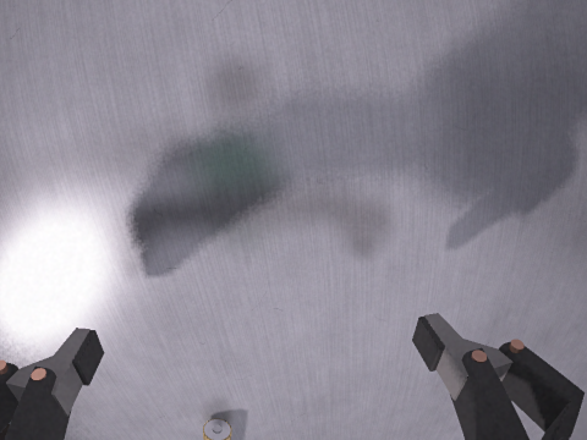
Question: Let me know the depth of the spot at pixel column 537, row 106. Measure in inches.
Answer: about 4 in

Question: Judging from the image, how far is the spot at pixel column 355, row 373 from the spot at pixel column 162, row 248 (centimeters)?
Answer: about 10 cm

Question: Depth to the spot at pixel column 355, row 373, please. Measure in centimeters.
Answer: about 14 cm

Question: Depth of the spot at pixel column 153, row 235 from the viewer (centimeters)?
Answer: about 10 cm

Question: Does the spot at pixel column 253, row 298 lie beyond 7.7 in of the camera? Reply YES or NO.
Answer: NO

